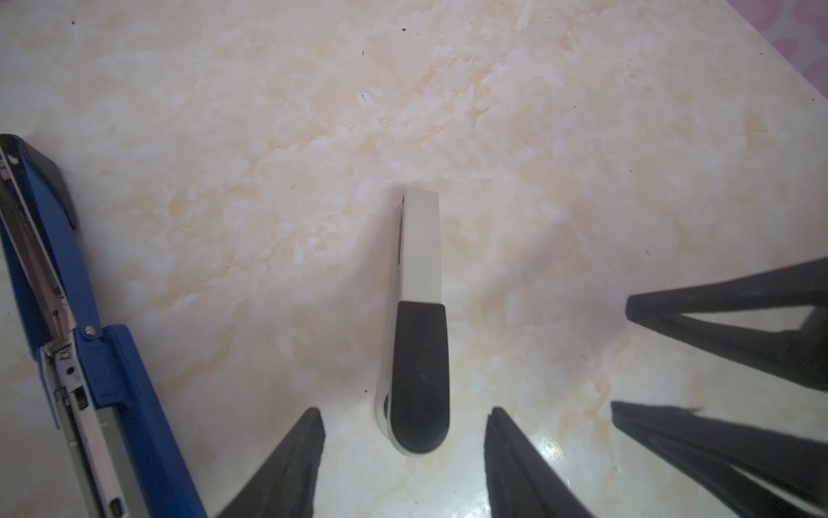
1. Would you say the blue stapler at column 130, row 468 is left or right of the gripper?
left
2. I want to point straight at the blue stapler at column 130, row 468. In my camera view, up or down?
In the picture, down.
3. What's the remaining forward stroke to the blue stapler at column 130, row 468?
About 29 mm along the axis.
